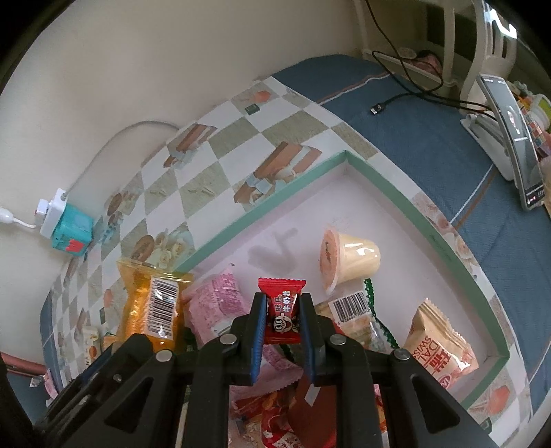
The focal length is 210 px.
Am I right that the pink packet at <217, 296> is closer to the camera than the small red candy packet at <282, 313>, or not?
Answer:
no
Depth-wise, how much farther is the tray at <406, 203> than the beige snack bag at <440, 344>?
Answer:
approximately 56 mm
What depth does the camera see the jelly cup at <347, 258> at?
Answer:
approximately 124 mm
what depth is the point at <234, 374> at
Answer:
approximately 64 mm
